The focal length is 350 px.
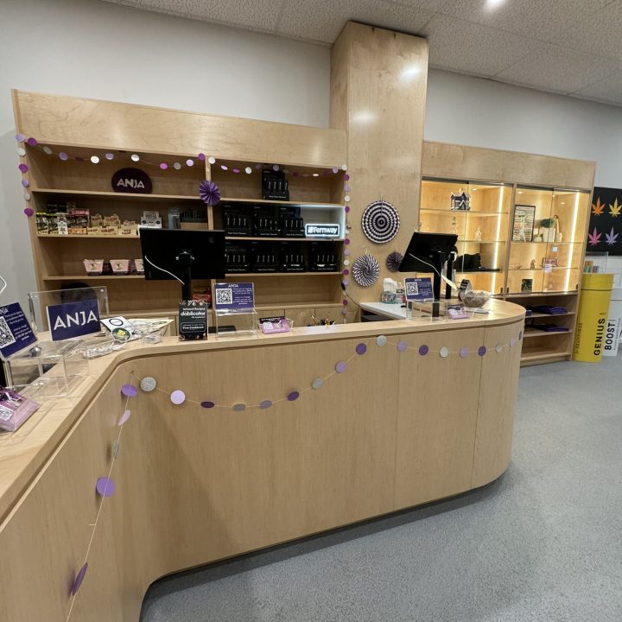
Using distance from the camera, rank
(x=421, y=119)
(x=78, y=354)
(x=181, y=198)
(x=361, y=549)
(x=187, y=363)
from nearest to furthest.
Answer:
(x=78, y=354)
(x=187, y=363)
(x=361, y=549)
(x=181, y=198)
(x=421, y=119)

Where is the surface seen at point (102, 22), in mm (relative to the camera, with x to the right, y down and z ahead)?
(-1688, -2332, 2846)

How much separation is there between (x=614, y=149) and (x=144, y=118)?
19.5ft

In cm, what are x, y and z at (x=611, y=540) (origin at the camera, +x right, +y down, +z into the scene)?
(145, 111, 170)

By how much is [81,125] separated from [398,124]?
267cm

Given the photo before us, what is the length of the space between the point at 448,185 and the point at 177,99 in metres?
2.79

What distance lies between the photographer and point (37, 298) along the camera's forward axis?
4.11ft

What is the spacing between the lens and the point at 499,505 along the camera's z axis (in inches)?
75.9

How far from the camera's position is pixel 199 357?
1349 mm

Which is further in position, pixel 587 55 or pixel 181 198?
pixel 587 55

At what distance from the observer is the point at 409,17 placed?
305 centimetres

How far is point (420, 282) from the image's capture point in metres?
1.89

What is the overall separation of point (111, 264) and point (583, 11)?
448cm

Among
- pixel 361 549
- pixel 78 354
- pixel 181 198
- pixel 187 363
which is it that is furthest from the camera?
pixel 181 198

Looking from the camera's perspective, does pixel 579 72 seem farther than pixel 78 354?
Yes

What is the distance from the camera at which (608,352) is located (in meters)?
4.62

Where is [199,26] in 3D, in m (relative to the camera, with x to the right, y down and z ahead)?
(-0.97, -2.48, 3.06)

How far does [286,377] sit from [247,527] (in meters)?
0.69

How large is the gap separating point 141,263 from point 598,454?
376 cm

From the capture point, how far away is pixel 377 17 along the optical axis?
3039mm

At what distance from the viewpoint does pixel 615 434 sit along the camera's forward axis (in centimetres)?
268

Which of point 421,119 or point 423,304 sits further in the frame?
point 421,119

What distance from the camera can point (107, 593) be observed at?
100 cm
